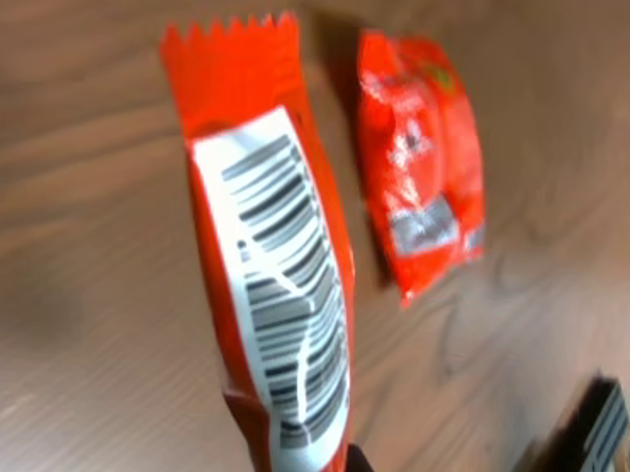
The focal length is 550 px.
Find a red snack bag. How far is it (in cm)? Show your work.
Position in the image: (421, 153)
Edges: (405, 38), (437, 279)
Apparent size = √((437 − 405)² + (279 − 38)²) = 243 px
Real size ≈ 15.1 cm
Distance = focal length × real size ÷ apparent size = 550 × 15.1 ÷ 243 = 34.2 cm
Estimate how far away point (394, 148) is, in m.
0.318
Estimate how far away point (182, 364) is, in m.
0.263
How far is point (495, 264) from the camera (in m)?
0.444
